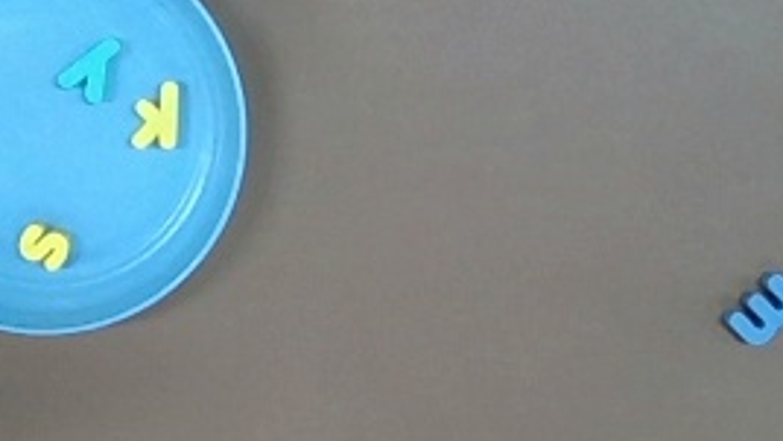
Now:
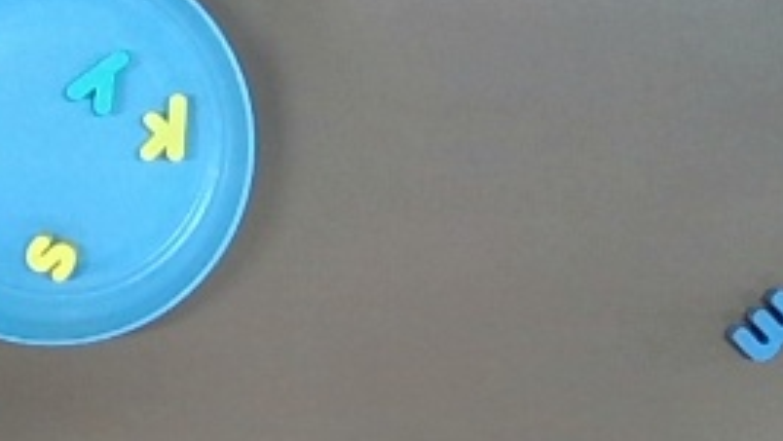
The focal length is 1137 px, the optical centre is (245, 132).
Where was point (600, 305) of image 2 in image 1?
[595, 290]
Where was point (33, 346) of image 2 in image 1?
[26, 335]
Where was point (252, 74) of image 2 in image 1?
[243, 60]
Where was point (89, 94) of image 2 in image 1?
[80, 83]
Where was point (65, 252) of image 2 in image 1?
[58, 241]
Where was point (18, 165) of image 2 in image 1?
[10, 154]
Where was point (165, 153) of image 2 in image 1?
[157, 140]
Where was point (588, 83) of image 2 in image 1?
[581, 67]
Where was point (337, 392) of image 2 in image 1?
[332, 380]
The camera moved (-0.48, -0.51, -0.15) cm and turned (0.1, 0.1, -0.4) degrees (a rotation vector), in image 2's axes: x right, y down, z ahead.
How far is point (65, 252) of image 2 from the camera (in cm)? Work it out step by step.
Match in image 1: (58, 241)
Lens distortion: small
Corrected for the turn = (58, 241) rotated by (-0.1, -0.1, 0.4) degrees = (55, 242)
Parallax in x = 55 − 65 = -10 px
Pixels from centre = 55 − 245 = -190 px
Depth = (focal length × move right − pixels from centre × move ahead) / parallax = (1137 × (-0.48) − (-190) × (-0.15)) / (-10) = (-545.76 − 28.5) / (-10) = -574.26 / (-10) = 57.4 cm
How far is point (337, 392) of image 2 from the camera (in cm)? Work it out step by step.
Match in image 1: (332, 380)
Lens distortion: small
Corrected for the turn = (332, 380) rotated by (-0.1, -0.1, 0.4) degrees = (328, 383)
Parallax in x = 328 − 337 = -9 px, too small to triangulate
Depth ≈ 58.5 cm
